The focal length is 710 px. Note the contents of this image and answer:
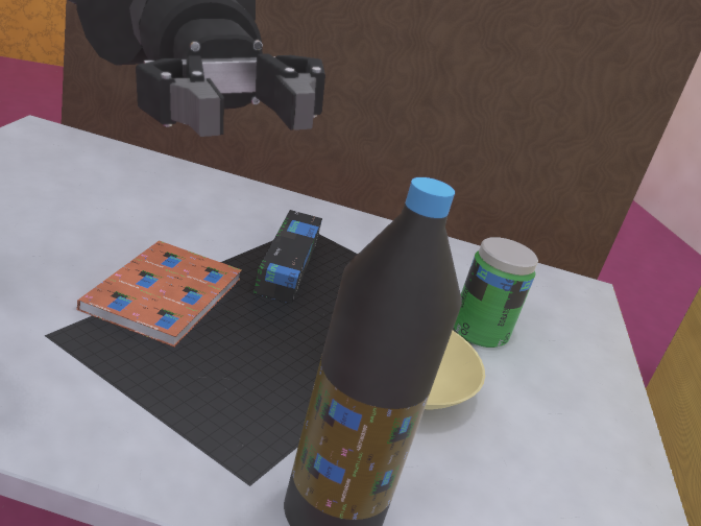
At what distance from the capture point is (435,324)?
1.590ft

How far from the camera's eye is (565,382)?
88.7cm

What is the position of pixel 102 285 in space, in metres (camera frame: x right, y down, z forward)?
(-0.283, 0.026, 0.813)

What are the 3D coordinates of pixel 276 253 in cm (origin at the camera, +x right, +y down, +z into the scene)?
(-9.5, -1.3, 92.2)

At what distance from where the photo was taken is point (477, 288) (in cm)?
88.4

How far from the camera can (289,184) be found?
4.403ft

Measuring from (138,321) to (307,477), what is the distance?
30.1 cm

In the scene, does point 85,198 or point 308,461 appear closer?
point 308,461

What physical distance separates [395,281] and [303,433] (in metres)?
0.172

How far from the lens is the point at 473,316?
897 millimetres

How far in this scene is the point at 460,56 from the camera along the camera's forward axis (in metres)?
1.188

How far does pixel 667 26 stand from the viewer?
1.113m

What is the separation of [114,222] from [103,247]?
0.073 meters

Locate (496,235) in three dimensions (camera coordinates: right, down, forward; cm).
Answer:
(26.7, -5.1, 131.1)

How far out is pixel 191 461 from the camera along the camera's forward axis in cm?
63.3

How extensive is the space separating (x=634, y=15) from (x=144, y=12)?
923mm

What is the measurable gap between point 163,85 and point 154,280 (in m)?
0.537

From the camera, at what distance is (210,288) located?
2.820 feet

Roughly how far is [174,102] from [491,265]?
1.922ft
